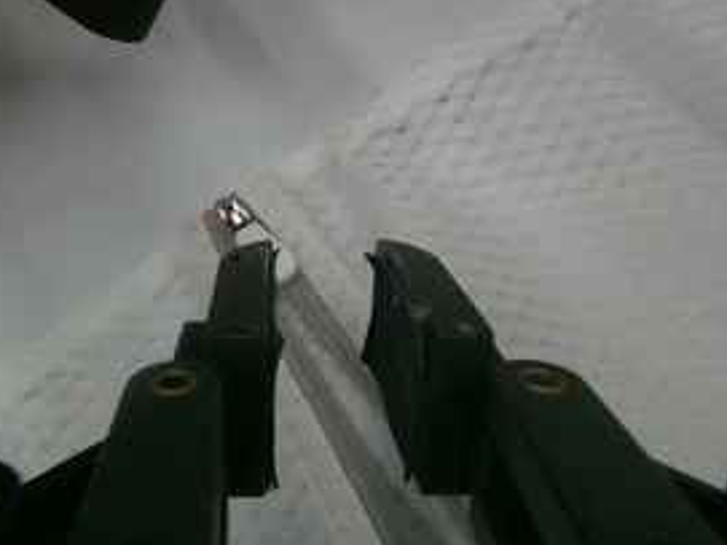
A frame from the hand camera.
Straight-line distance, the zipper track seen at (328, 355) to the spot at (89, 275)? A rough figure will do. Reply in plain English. About 0.08 m.
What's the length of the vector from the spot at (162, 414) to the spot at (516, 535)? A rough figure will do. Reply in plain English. Best guess: 0.04 m.
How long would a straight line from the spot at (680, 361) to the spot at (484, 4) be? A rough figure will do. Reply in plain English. Approximately 0.12 m.
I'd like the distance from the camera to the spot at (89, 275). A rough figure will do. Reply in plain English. Roughly 0.16 m from the viewpoint.
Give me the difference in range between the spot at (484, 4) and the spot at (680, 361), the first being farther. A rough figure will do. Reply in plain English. That's about 0.06 m.
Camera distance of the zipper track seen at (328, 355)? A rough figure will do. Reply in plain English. It's about 0.14 m away.
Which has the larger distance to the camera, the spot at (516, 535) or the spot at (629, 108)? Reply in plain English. the spot at (629, 108)
